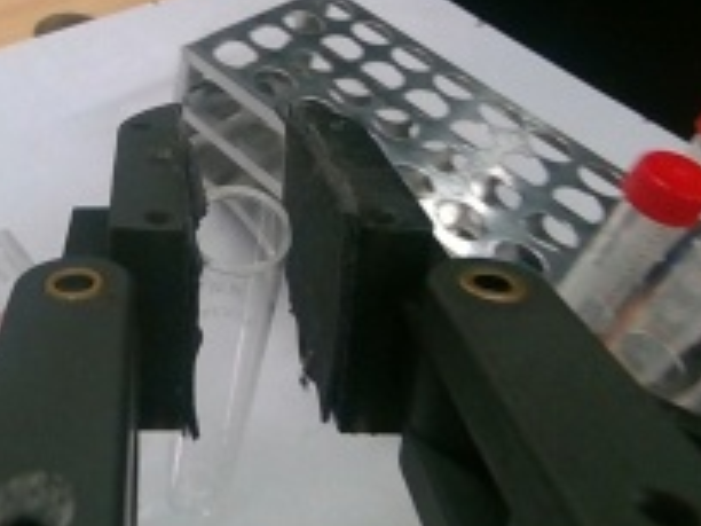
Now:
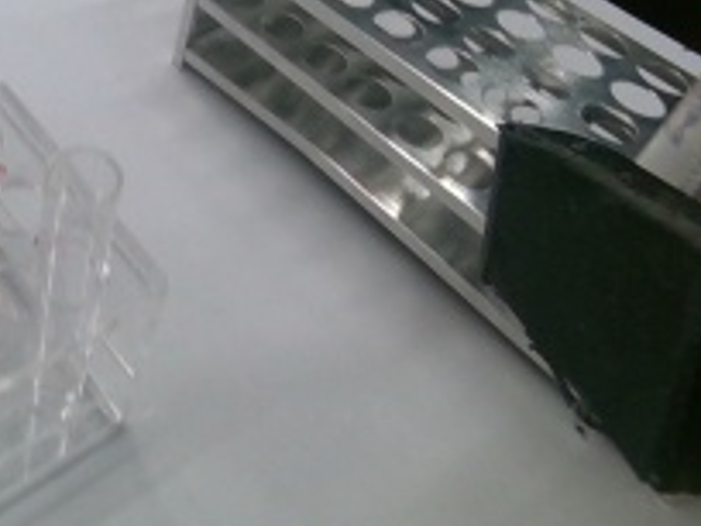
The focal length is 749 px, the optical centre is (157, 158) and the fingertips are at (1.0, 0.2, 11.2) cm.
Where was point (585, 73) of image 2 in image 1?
[531, 181]
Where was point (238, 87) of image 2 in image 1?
[215, 187]
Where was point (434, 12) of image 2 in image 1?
[393, 126]
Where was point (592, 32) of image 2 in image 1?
[541, 135]
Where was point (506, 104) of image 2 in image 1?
[457, 218]
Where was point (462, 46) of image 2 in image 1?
[418, 161]
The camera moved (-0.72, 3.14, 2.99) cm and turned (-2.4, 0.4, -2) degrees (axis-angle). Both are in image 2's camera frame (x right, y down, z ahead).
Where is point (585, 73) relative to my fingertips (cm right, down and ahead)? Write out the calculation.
Match in image 1: (531, 181)
Lens distortion: small
Without the rotation = (531, 181) rotated by (2.4, -0.4, 2) degrees = (524, 162)
Parallax in y = 162 − 73 = 89 px
Pixels from centre = 162 − 158 = 4 px
Depth = (focal length × move down − pixels from centre × move ahead) ÷ parallax = (749 × 3.14 − 4 × 2.99) ÷ 89 = (2351.86 − 11.96) ÷ 89 = 2339.9 ÷ 89 = 26.3 cm
Right of the camera ≈ 15.2 cm
Down from the camera ≈ -3.0 cm
From the fingertips = (right, down, depth) − fingertips = (15.2, -3.0, 26.3) − (1.0, 0.2, 11.2) = (14.2, -3.2, 15.1) cm
Is that point where the fingertips would close? no
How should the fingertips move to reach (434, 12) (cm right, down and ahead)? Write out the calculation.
Match in image 1: (393, 126)
Lens distortion: small
Without the rotation = (393, 126) rotated by (2.4, -0.4, 2) degrees = (389, 103)
Parallax in y = 103 − 12 = 91 px
Pixels from centre = 103 − 158 = -55 px
Depth = (focal length × move down − pixels from centre × move ahead) ÷ parallax = (749 × 3.14 − (-55) × 2.99) ÷ 91 = (2351.86 − (-164.45)) ÷ 91 = 2516.31 ÷ 91 = 27.7 cm
Right of the camera = (x − centre x) × depth ÷ focal length = (434 − 157) × 27.7 ÷ 749 = 10.2 cm
Down from the camera = (y − centre y) × depth ÷ focal length = (12 − 158) × 27.7 ÷ 749 = -5.4 cm
From the fingertips = (right, down, depth) − fingertips = (10.2, -5.4, 27.7) − (1.0, 0.2, 11.2) = (9.2, -5.6, 16.5) cm
Is that point where the fingertips would close? no
